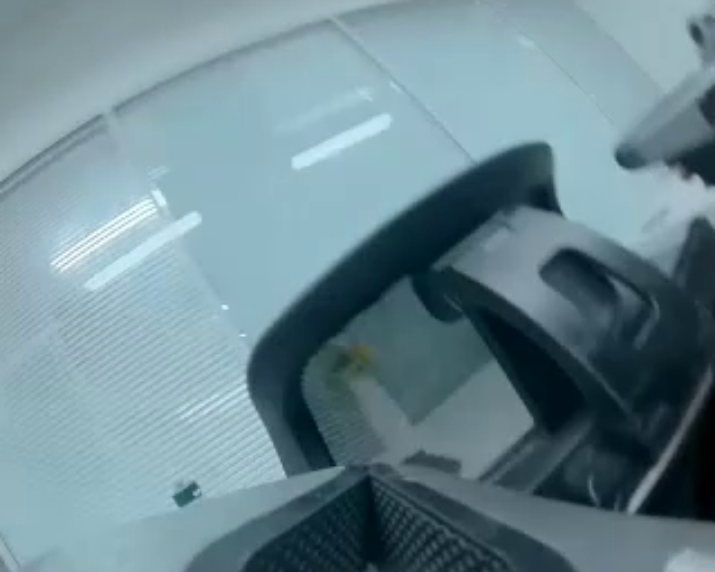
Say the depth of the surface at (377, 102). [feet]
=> 4.2
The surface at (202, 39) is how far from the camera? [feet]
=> 4.0
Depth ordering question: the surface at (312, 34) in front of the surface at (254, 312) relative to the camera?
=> No.
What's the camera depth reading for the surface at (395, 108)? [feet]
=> 4.2
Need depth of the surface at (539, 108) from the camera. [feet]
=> 4.8
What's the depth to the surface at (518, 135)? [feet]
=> 4.5
